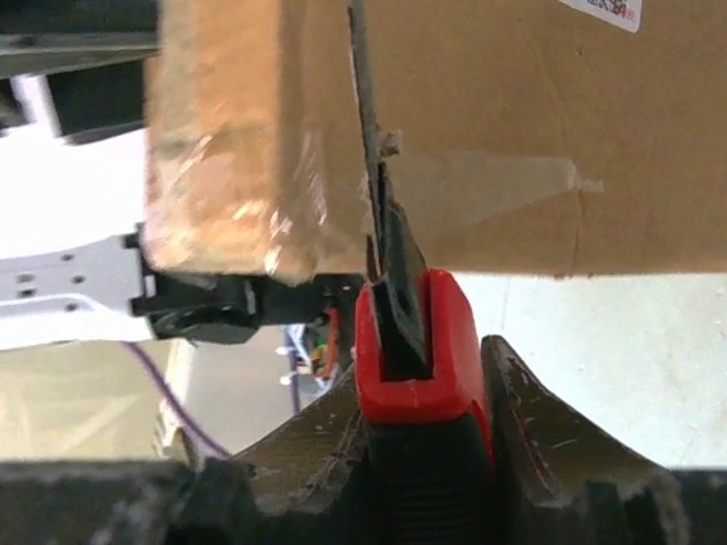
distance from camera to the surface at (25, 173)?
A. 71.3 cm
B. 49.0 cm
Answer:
A.
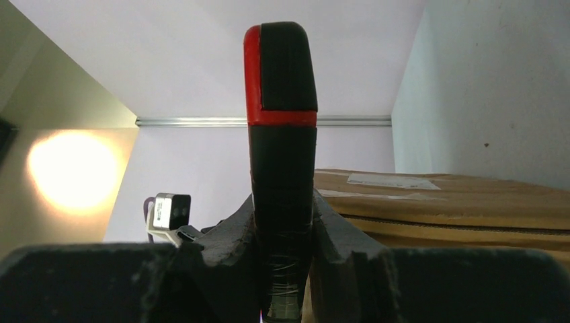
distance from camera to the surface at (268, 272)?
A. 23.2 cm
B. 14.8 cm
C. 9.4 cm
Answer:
C.
